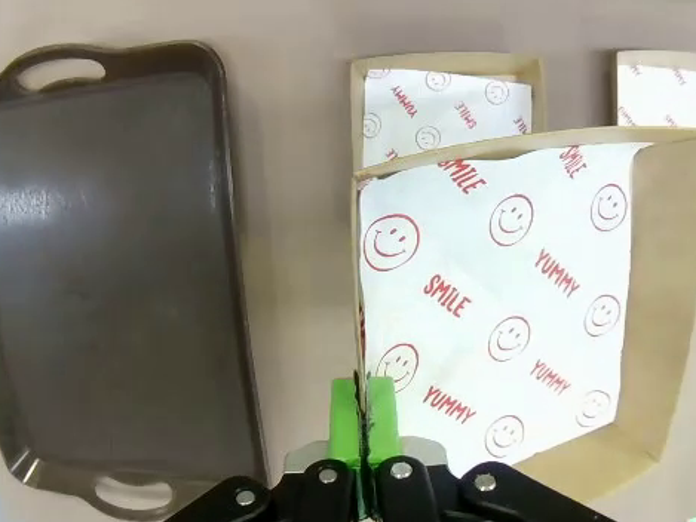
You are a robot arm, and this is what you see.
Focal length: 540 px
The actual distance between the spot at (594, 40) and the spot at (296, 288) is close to 0.298 metres.
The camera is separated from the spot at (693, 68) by 0.351 metres.
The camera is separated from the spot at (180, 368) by 0.427 metres.
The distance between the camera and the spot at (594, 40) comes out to 0.353 metres.
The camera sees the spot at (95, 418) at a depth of 0.446 metres.
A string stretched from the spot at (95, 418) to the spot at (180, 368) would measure 0.112 metres.
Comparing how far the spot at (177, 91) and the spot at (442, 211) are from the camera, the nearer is the spot at (442, 211).
